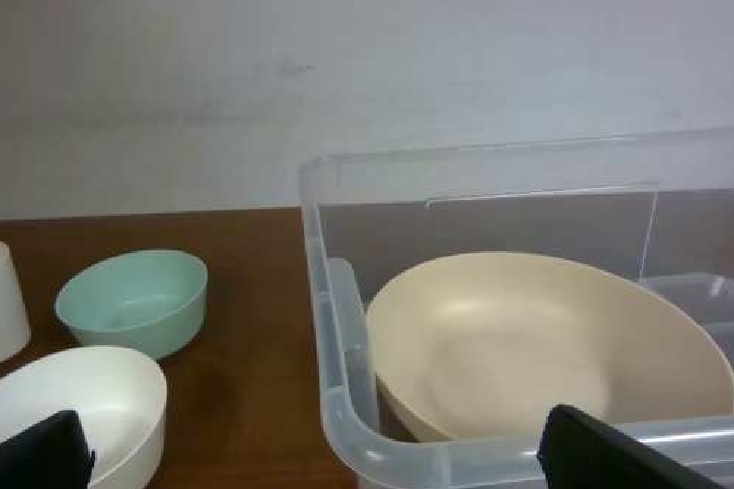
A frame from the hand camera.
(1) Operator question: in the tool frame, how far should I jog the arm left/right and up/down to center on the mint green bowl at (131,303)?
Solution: Left by 17.2 cm; down by 14.8 cm
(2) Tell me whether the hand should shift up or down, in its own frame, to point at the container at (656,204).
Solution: Down
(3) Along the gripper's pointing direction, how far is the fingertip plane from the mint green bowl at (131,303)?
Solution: 30.1 cm
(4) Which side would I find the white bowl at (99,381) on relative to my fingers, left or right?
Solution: Left
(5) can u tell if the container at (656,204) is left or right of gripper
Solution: Right
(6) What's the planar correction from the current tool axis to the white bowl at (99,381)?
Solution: Left by 14.7 cm; down by 13.5 cm
